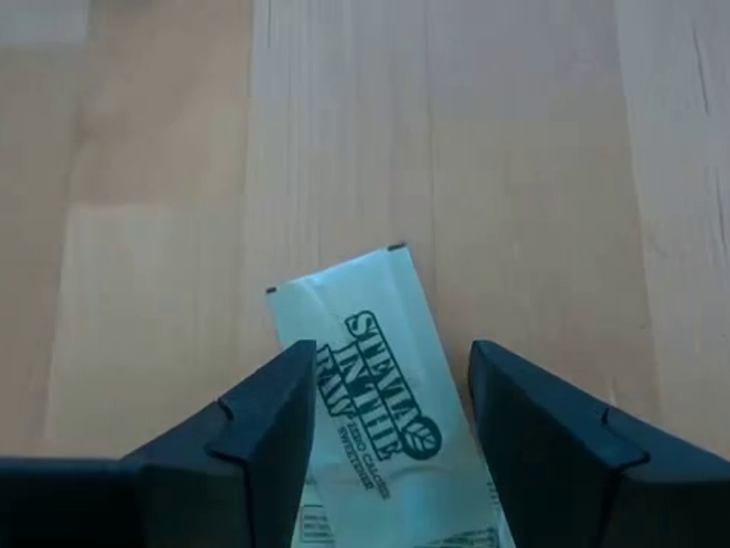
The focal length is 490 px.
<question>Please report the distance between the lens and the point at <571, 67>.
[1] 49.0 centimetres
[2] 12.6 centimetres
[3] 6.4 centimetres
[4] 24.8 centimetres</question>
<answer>[2]</answer>
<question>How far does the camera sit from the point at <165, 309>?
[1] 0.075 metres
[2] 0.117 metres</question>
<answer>[2]</answer>
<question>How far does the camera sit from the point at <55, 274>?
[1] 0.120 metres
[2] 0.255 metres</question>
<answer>[1]</answer>
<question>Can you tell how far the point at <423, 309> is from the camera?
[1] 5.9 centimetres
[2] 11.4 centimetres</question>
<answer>[2]</answer>
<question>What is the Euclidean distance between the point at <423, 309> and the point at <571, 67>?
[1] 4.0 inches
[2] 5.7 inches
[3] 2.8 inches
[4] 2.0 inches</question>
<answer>[3]</answer>
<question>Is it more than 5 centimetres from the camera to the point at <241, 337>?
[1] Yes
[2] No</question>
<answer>[1]</answer>
